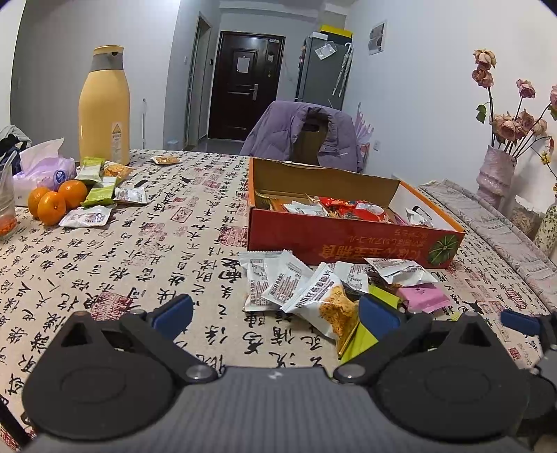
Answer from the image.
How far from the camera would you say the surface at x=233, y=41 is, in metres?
3.664 metres.

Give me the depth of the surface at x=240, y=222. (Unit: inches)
15.4 inches.

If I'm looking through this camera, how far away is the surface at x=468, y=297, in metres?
0.296 metres.

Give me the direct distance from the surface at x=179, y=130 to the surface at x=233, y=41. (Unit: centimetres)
220.6 centimetres.

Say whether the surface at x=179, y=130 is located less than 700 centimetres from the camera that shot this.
Yes.

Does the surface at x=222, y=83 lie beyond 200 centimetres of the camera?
Yes.

